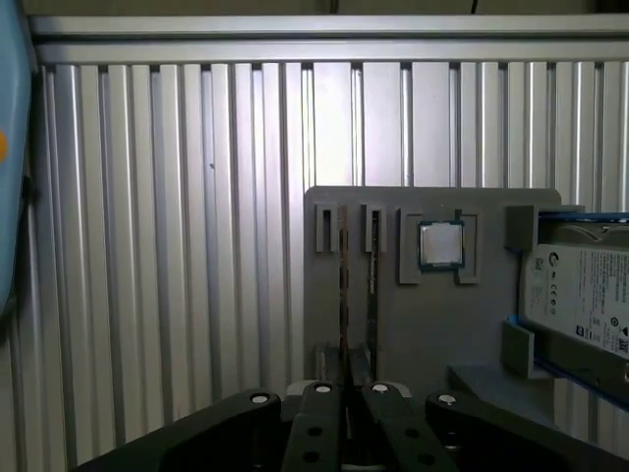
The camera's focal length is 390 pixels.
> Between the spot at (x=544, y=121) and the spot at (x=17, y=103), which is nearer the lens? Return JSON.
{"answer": "spot at (x=17, y=103)"}
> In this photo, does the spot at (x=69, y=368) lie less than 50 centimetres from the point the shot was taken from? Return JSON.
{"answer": true}
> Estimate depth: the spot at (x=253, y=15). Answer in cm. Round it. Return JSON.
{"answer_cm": 31}
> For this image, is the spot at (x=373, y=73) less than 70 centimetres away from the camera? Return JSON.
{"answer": true}
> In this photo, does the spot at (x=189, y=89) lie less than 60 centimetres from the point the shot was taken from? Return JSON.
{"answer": true}
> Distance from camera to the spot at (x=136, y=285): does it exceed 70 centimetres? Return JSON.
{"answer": false}
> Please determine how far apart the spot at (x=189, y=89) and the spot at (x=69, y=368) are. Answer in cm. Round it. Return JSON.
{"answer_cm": 24}
